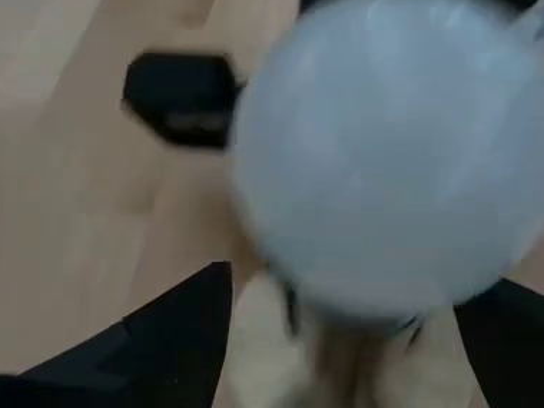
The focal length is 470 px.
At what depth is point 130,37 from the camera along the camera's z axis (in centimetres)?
32.1

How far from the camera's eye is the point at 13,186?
0.255m

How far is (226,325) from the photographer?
10.1cm

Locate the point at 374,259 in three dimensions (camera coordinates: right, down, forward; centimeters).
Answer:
(1.7, 0.9, 7.8)

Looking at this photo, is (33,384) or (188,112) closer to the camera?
(33,384)

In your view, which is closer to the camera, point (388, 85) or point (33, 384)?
point (33, 384)

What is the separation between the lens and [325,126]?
0.244ft

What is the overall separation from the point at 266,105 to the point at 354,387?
0.142m

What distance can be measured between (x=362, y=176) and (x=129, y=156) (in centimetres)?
21.2

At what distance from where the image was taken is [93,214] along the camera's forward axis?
24.3cm

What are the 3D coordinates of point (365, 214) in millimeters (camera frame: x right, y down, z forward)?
(15, 2, 75)

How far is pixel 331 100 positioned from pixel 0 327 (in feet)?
0.661

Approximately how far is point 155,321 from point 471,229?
0.053 metres

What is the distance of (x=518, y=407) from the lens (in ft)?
0.254

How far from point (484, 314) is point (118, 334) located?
0.217 ft

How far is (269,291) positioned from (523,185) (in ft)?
0.454

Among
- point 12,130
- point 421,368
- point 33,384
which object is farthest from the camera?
point 12,130

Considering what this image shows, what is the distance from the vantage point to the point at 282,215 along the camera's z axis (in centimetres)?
8.0

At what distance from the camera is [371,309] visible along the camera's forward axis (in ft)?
0.267

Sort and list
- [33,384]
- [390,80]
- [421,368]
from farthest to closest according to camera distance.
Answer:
[421,368]
[390,80]
[33,384]

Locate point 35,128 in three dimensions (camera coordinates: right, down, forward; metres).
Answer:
(-0.139, -0.045, 0.278)

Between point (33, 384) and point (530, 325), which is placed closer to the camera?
point (33, 384)

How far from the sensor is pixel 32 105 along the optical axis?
289 mm
